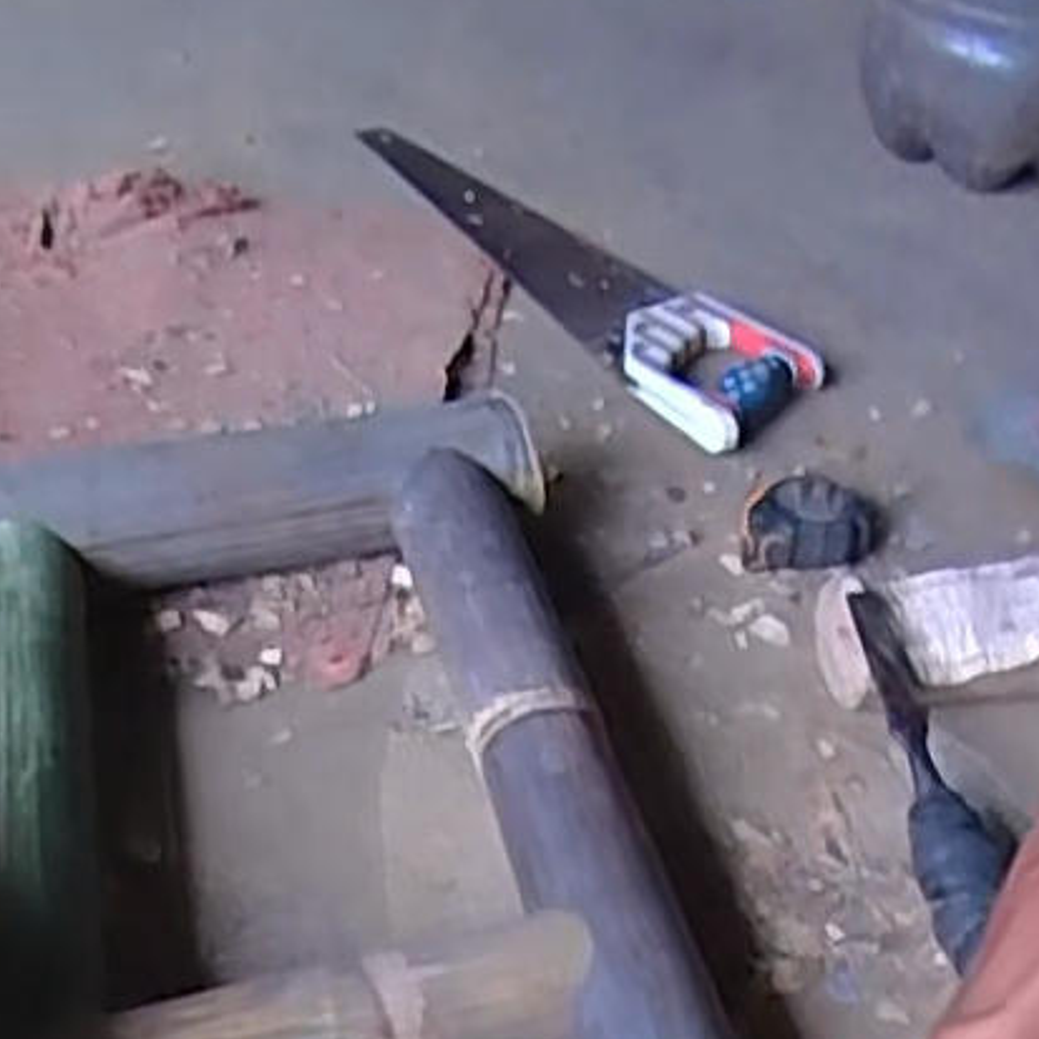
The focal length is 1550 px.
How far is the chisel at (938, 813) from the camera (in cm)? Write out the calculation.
Opposite edges: (864, 587), (960, 975)
Physical size ≈ 18.0 cm
Size in the image = sqrt((960 - 864)^2 + (975 - 587)^2) = 400 px
Depth = focal length * physical size / size in the image = 1550 * 18.0 / 400 = 69.8 cm
